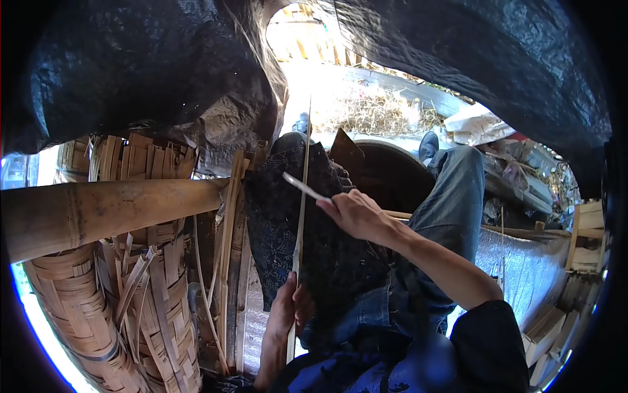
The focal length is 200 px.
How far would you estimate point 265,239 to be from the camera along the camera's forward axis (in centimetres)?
37.3

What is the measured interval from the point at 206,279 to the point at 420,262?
603 mm

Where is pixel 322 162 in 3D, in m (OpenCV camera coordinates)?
(0.026, -0.054, 0.417)

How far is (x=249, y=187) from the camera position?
1.336ft

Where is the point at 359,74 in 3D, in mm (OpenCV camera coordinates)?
(275, -629, 962)

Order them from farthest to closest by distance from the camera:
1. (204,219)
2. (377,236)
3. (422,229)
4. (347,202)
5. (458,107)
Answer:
1. (458,107)
2. (204,219)
3. (422,229)
4. (347,202)
5. (377,236)

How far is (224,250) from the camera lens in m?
0.496

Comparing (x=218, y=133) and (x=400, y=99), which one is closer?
(x=218, y=133)

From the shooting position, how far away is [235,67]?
13.90 inches

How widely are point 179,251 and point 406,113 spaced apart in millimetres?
1167

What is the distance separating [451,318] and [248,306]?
61.7 cm

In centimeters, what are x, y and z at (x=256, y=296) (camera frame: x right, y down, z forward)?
(-15.8, 31.6, 51.1)

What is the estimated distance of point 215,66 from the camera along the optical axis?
13.14 inches

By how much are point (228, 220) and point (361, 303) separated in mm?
375

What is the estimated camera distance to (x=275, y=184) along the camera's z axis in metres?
0.388

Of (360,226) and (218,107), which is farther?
(218,107)

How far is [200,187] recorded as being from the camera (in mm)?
384

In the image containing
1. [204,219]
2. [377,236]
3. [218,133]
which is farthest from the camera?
[218,133]

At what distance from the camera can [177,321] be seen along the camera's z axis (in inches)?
15.01

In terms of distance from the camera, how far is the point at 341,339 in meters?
0.271

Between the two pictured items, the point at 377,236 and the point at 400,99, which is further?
the point at 400,99

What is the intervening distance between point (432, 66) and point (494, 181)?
35.24 inches

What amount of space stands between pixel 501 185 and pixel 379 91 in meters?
0.938
